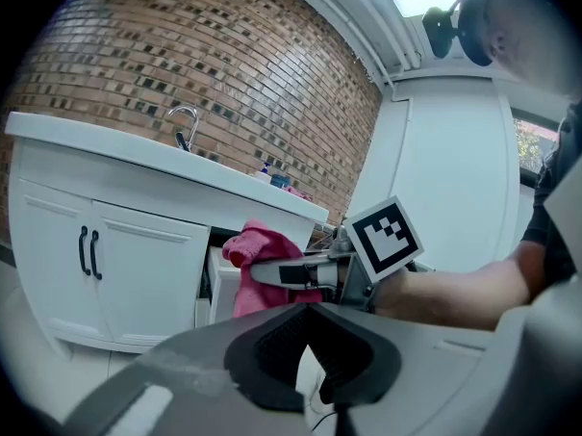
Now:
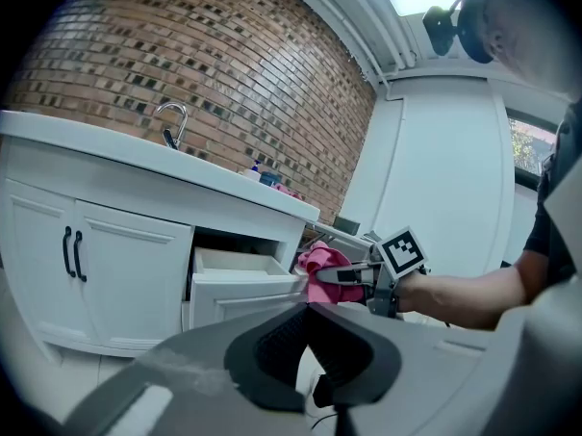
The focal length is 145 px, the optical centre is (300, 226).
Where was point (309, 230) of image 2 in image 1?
[317, 231]
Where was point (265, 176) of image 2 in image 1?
[276, 179]
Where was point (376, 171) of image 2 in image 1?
[382, 172]
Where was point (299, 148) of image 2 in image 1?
[307, 150]
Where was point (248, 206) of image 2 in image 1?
[262, 208]
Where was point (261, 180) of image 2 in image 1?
[272, 182]
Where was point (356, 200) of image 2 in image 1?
[362, 201]
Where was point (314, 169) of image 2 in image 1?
[321, 171]
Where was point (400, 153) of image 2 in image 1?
[406, 154]
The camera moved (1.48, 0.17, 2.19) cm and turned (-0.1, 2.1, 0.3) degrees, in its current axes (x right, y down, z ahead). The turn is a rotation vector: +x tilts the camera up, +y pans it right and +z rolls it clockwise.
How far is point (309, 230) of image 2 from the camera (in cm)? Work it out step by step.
Same point in image 1: (317, 231)
Lens distortion: small
With the camera's turn undone = (317, 231) rotated by (0.1, -2.1, -0.3) degrees = (312, 231)
Parallax in x = 312 - 309 = 3 px, too small to triangulate
Estimated depth ~ 105.6 cm
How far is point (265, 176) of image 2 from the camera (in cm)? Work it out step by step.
Same point in image 1: (276, 179)
Lens distortion: small
With the camera's turn undone = (276, 179) rotated by (0.1, -2.1, -0.3) degrees = (270, 179)
Parallax in x = 270 - 265 = 5 px, too small to triangulate
Estimated depth ~ 50.8 cm
